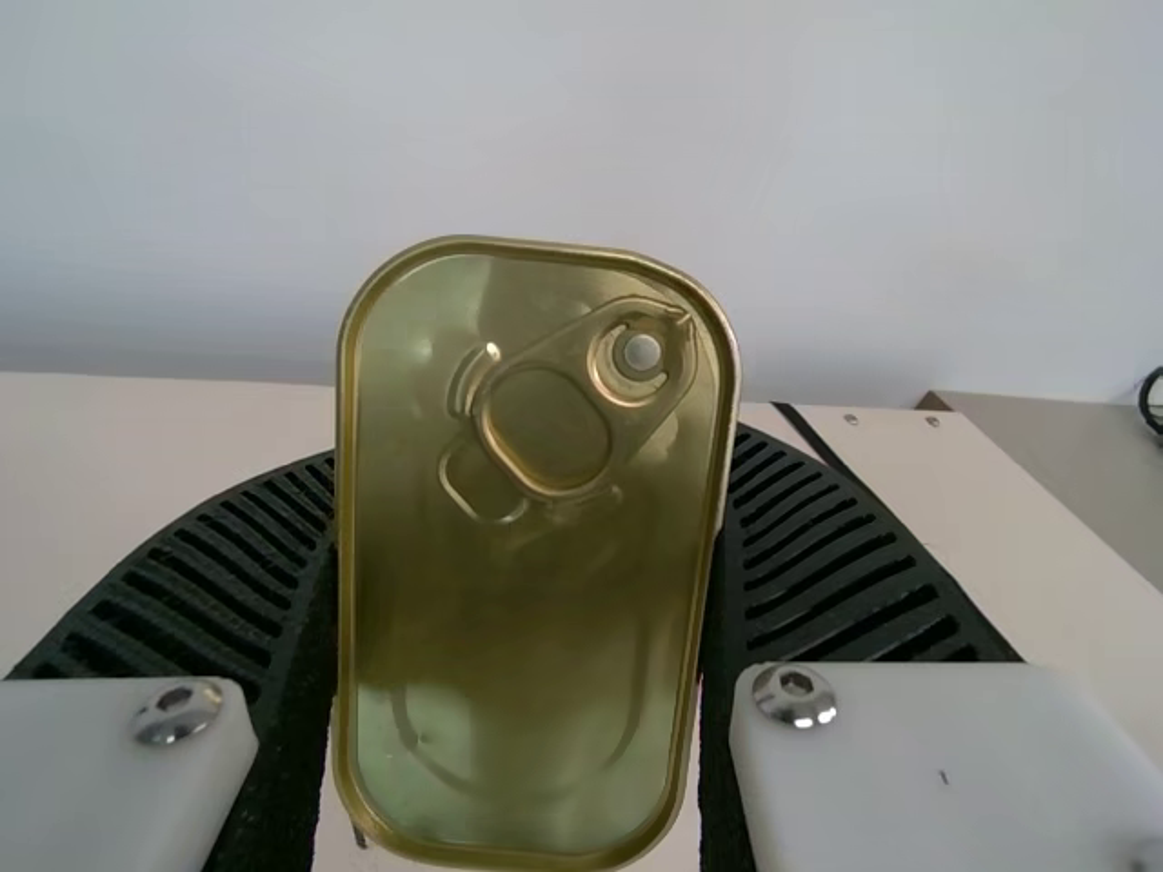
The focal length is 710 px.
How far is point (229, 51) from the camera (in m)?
0.313
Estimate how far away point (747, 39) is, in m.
0.418
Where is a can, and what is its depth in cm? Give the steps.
Location: (538, 391)
Edges: (339, 540), (708, 571)
Apparent size = √((708 - 339)² + (571 - 540)²) = 370 px
True size ≈ 5.1 cm
Depth = focal length · true size / apparent size = 710 · 5.1 / 370 = 9.8 cm
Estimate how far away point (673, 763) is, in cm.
10.4
